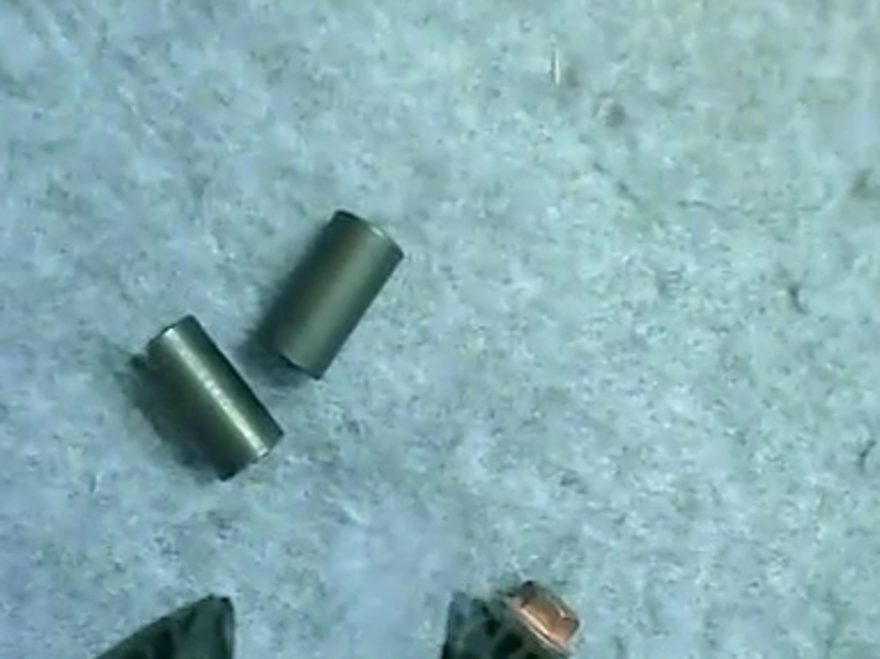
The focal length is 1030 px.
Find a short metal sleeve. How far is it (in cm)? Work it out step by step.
Position in the image: (352, 258)
Edge pixels: (285, 357), (373, 228)
Size in the image = sqrt((373 - 285)**2 + (357 - 228)**2) = 156 px
Real size ~ 3.4 cm
Depth = focal length * real size / size in the image = 1030 * 3.4 / 156 = 22.4 cm
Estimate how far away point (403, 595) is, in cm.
24.6
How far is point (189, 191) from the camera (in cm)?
23.4
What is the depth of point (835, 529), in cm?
25.2
